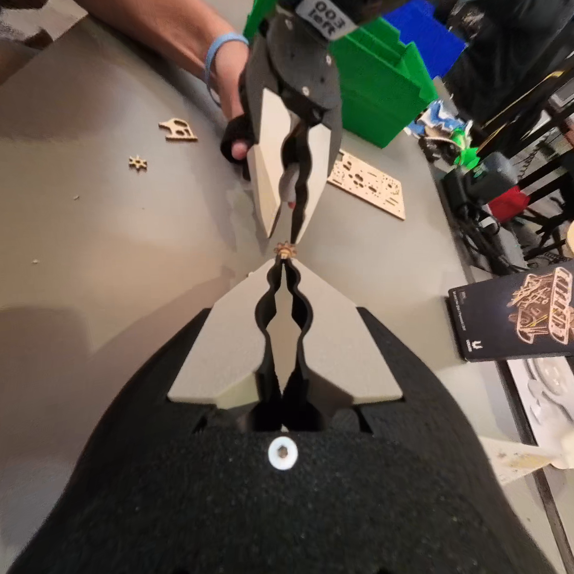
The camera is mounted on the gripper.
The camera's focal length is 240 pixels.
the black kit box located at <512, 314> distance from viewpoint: 0.271m
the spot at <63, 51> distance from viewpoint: 0.247m
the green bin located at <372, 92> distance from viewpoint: 0.370m
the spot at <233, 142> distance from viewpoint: 0.205m
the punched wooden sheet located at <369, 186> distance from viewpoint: 0.375m
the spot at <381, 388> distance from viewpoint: 0.066m
